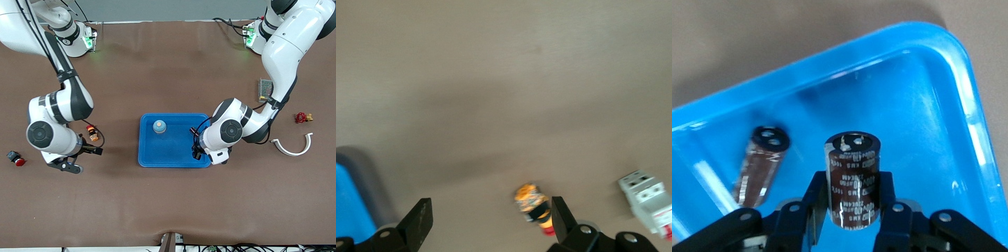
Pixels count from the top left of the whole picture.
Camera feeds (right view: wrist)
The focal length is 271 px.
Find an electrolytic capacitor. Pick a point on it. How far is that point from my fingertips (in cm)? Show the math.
Where the fingertips would meet: pixel (852, 196), depth ≈ 16.4 cm
Electrolytic capacitor: pixel (852, 175), depth ≈ 13.7 cm
Forward = object depth - fingertip depth = 13.7 - 16.4 = -2.7 cm
Right of the fingertips ≈ 0.2 cm
Down from the fingertips ≈ -2.1 cm
Straight-line distance = √(forward² + right² + down²) = √((-2.7)² + 0.2² + (-2.1)²) = 3.4 cm
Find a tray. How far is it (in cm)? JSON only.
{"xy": [944, 99], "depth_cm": 18.4}
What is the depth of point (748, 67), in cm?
19.7
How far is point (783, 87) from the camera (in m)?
0.166
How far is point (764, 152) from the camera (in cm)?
19.1
